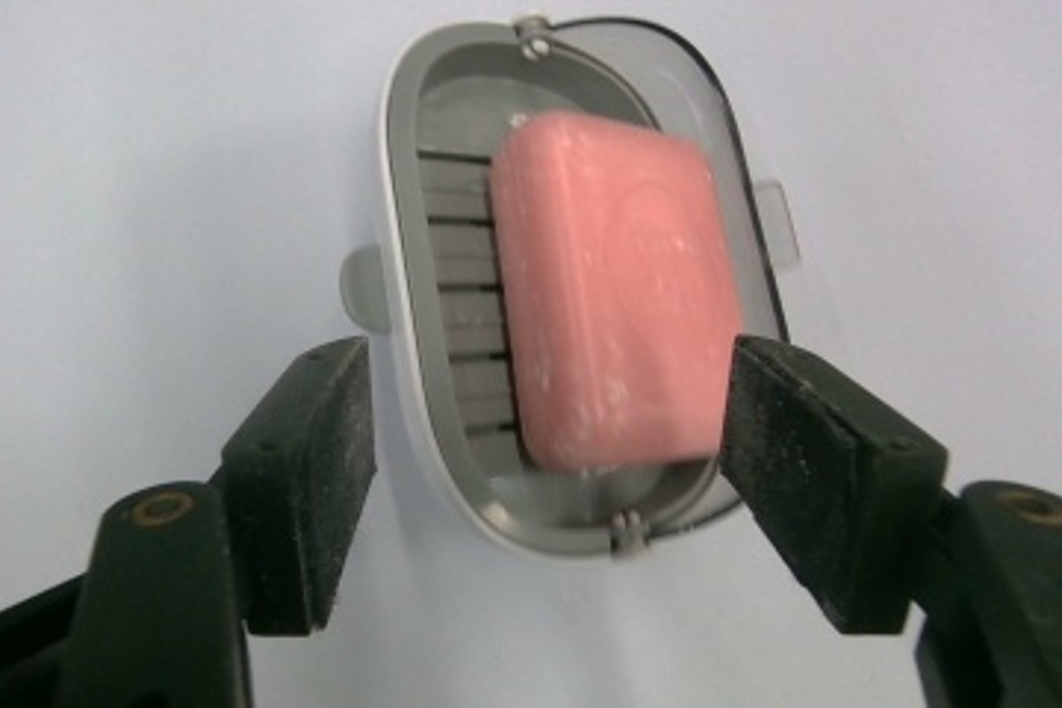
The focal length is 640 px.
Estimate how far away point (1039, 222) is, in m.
0.20
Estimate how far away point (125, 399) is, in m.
0.19
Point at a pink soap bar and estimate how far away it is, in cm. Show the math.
Pixel: (612, 246)
Opposite edges: (598, 119), (641, 461)
Size in the image = √((641 - 598)² + (461 - 119)²) = 345 px
Physical size ≈ 7.4 cm
Depth = focal length × physical size / size in the image = 640 × 7.4 / 345 = 13.7 cm
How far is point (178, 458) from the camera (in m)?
0.18
